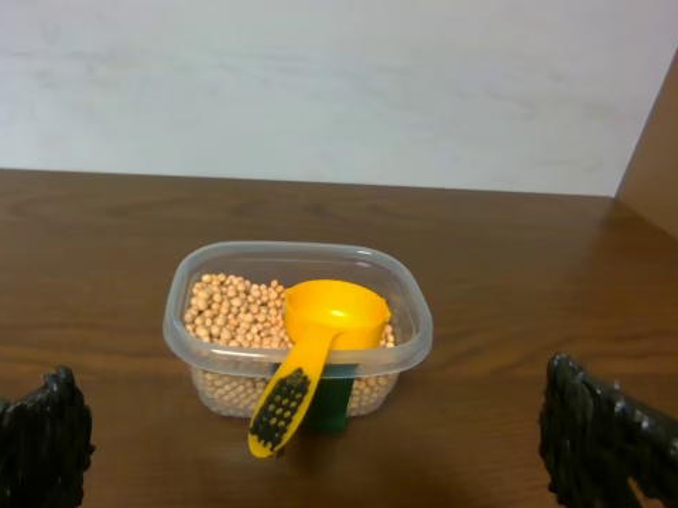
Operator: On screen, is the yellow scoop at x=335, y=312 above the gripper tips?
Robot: Yes
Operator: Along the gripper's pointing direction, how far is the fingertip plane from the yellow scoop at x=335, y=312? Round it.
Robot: 19 cm
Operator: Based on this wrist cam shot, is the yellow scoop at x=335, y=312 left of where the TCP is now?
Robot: No
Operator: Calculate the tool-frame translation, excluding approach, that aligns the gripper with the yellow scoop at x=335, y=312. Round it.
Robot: Right: 2 cm, then down: 9 cm
